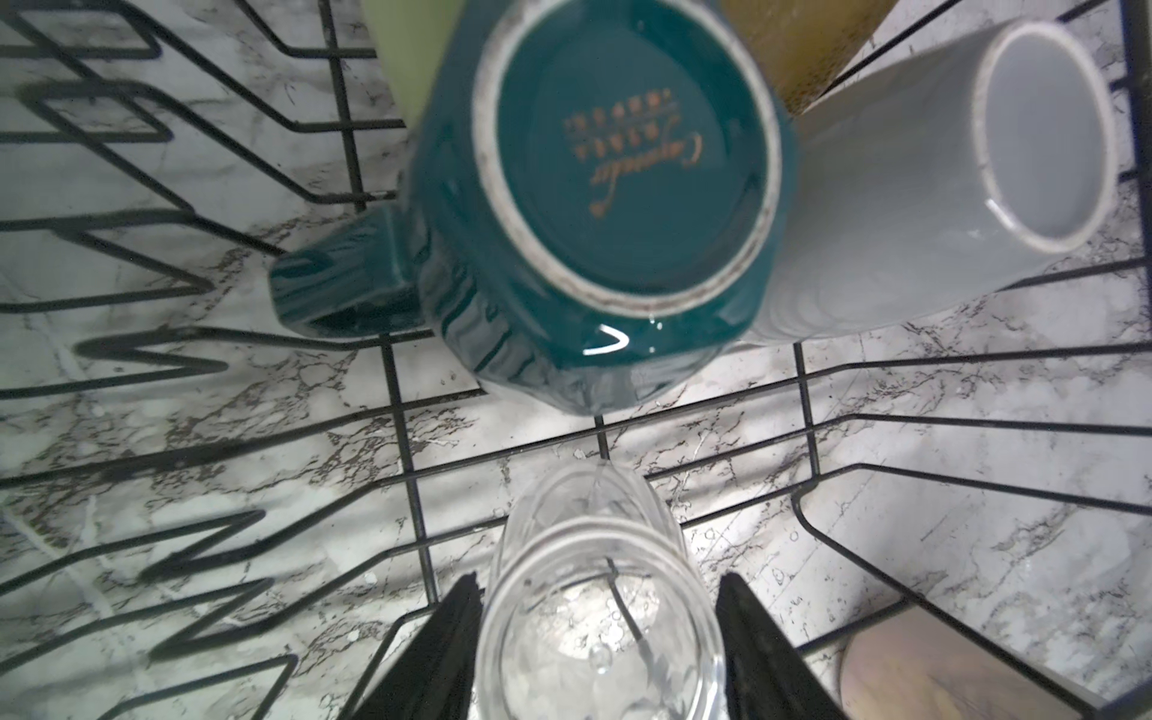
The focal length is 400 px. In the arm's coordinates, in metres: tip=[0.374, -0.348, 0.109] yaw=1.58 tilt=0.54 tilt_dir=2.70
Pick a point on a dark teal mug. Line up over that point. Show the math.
Dark teal mug: at (578, 233)
Going straight down, the gripper lands at: (533, 486)
Error right in the image ~ -0.011 m (measured in the arm's xy plane; from this camera angle, the point appears right of the landing spot)
Error up in the image ~ 0.068 m
Image right, in the arm's axes = (cos(yaw), sin(yaw)) = (cos(1.58), sin(1.58)) = (-0.009, 1.000)
Image up, in the arm's axes = (-sin(yaw), cos(yaw)) = (-1.000, -0.009)
Move = error right * image right + error up * image up = -0.011 * (-0.009, 1.000) + 0.068 * (-1.000, -0.009) = (-0.068, -0.012) m
Goal = tip + move = (0.374, -0.348) + (-0.068, -0.012) = (0.306, -0.360) m
Length of the move = sqrt((-0.068)**2 + (-0.012)**2) = 0.069 m
Lined up before the move (within 0.02 m)? 0.069 >= 0.02, so no
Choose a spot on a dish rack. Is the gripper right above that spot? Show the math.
Dish rack: at (189, 561)
Going straight down, the gripper lands at: (533, 486)
Error right in the image ~ -0.137 m
Error up in the image ~ -0.019 m
Image right, in the arm's axes = (cos(yaw), sin(yaw)) = (cos(1.58), sin(1.58)) = (-0.009, 1.000)
Image up, in the arm's axes = (-sin(yaw), cos(yaw)) = (-1.000, -0.009)
Move = error right * image right + error up * image up = -0.137 * (-0.009, 1.000) + (-0.019) * (-1.000, -0.009) = (0.020, -0.137) m
Goal = tip + move = (0.374, -0.348) + (0.020, -0.137) = (0.394, -0.485) m
Length of the move = sqrt(0.020**2 + (-0.137)**2) = 0.138 m
Lined up (within 0.02 m)? 0.138 >= 0.02, so no
